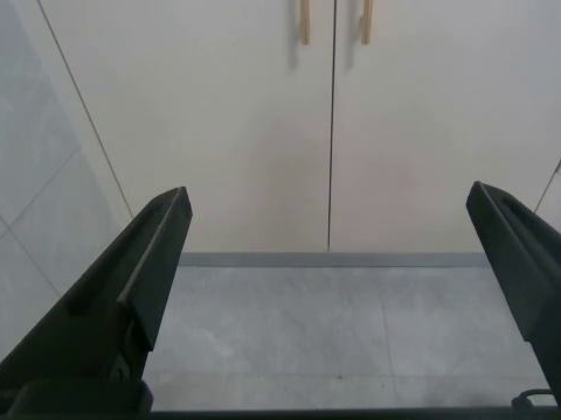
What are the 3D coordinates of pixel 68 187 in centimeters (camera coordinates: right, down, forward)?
(-36.5, -3.9, 67.8)

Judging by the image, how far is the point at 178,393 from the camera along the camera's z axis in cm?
79.2

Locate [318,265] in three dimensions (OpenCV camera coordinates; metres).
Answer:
(0.098, 0.145, 1.002)

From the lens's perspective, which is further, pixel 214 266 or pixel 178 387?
pixel 214 266

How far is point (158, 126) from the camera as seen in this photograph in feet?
2.201

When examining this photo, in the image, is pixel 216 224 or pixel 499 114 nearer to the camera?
pixel 499 114

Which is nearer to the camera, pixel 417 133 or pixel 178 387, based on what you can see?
pixel 417 133

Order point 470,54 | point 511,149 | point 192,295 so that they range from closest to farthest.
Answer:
point 470,54
point 511,149
point 192,295

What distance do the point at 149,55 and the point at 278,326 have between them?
61.7 cm

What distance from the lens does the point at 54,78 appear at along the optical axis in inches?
24.55

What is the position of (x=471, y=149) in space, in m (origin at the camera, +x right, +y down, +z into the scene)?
(0.333, -0.106, 0.653)

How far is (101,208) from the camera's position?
78.0 centimetres

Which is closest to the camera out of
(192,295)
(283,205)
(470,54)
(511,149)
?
(470,54)

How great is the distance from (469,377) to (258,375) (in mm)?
435

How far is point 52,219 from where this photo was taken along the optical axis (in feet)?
2.098

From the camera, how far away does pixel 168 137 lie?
26.87 inches

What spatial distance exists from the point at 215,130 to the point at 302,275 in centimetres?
48.0

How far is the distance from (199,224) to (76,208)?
233mm

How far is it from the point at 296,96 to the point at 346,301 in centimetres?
52.5

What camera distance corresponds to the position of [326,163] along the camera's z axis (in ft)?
2.288

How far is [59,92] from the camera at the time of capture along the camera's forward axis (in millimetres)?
639

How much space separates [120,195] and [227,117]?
30.1cm

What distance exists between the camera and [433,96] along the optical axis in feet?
1.939
